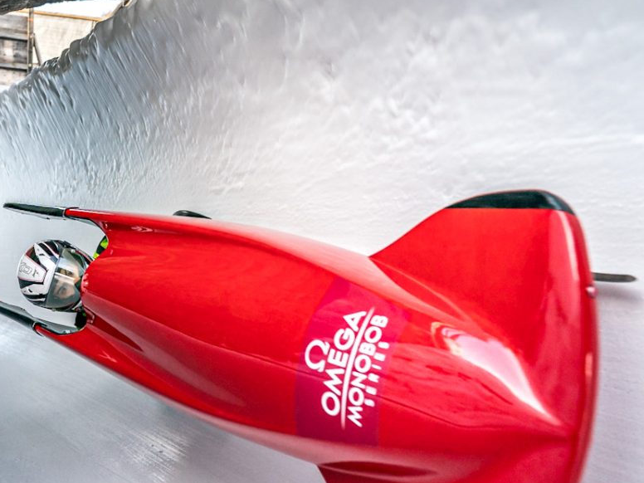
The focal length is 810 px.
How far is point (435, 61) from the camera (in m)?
2.613
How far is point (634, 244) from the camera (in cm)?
207.5
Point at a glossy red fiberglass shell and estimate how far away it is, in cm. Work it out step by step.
Pixel: (378, 378)
Edges: (73, 217), (579, 470)
Apparent span = sqrt((579 - 73)**2 + (470 - 217)**2) = 566 px
True span ~ 139.3 cm
Distance = focal length * true span / apparent span = 810 * 139.3 / 566 = 199.4 cm
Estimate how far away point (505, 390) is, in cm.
180.1
